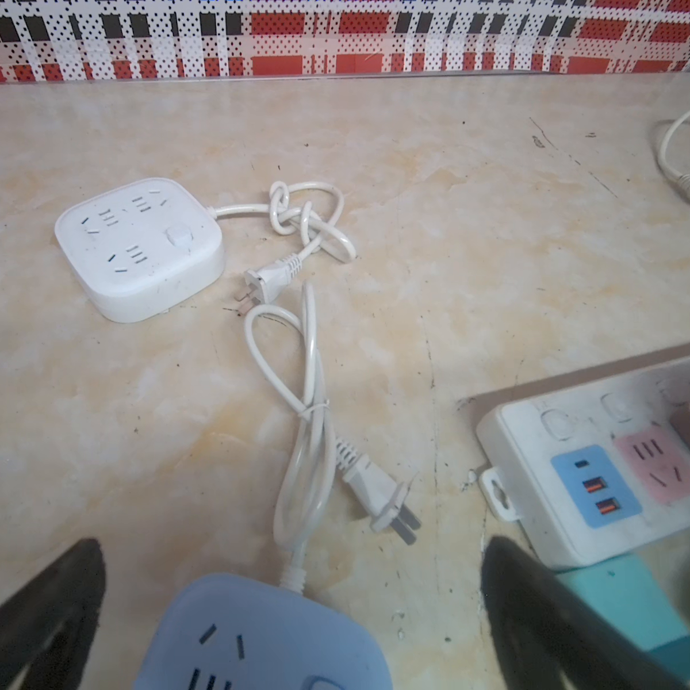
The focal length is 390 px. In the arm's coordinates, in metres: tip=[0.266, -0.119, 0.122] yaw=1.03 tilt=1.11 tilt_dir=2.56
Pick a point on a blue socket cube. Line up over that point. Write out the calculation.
Blue socket cube: pixel (270, 633)
Spot straight below the gripper: (276, 598)
Gap right in the picture ≈ -0.002 m
Gap up in the picture ≈ -0.010 m
Picture right, in the arm's axes = (cos(yaw), sin(yaw)) = (cos(1.03), sin(1.03)) = (0.515, 0.857)
Picture up, in the arm's axes = (-sin(yaw), cos(yaw)) = (-0.857, 0.515)
Move = gap right · picture right + gap up · picture up = -0.002 · (0.515, 0.857) + (-0.010) · (-0.857, 0.515) = (0.008, -0.007) m
New position = tip + move = (0.266, -0.119) + (0.008, -0.007) = (0.274, -0.126) m
Length of the move = √(0.008² + (-0.007)²) = 0.011 m
Lined up before the move (within 0.02 m)? 0.011 < 0.02, so yes
